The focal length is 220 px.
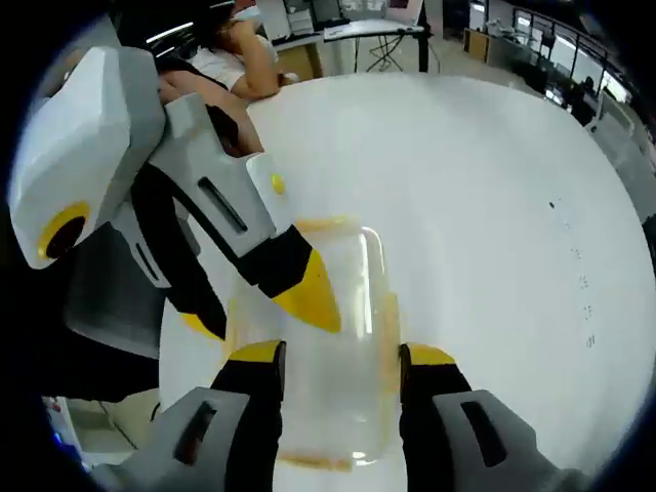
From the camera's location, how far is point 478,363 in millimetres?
155

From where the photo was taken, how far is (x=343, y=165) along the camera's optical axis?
0.289 meters

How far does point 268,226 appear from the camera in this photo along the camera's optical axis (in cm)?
7.8

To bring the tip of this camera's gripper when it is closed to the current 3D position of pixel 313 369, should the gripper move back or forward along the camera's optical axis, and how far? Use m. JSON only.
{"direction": "forward", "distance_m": 0.057}

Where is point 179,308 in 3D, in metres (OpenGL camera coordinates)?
(-0.100, -0.037, -0.110)

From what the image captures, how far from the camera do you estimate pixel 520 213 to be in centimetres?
20.9

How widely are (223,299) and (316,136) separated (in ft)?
0.960

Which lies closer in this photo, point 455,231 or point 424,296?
point 424,296

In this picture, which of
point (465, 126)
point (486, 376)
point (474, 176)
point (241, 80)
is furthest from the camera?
point (241, 80)

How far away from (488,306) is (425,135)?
0.894 feet

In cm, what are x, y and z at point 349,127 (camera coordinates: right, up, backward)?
(2.4, 21.2, -33.3)

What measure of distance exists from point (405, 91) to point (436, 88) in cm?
9.3

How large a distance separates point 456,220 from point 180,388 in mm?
409

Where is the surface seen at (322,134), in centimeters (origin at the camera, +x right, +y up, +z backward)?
(-2.1, 19.8, -33.6)

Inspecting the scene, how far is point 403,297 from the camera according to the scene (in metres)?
0.200

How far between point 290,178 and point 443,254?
22.7 cm

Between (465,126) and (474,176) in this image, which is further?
(465,126)

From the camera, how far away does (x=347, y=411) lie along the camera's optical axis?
161 millimetres

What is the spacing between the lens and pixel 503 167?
24.5 centimetres

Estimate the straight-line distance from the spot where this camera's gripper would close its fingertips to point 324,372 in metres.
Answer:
0.084

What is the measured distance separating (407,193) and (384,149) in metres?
0.092

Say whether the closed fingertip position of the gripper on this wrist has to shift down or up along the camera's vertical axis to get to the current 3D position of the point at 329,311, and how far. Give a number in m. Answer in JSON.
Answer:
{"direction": "up", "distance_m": 0.024}

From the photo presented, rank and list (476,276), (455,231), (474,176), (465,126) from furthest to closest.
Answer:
(465,126) → (474,176) → (455,231) → (476,276)

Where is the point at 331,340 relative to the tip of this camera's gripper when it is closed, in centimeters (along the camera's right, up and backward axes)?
(-1.4, -3.1, -6.6)

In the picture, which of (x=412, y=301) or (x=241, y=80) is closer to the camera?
(x=412, y=301)

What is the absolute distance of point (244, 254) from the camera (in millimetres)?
81

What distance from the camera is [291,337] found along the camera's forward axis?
0.661ft
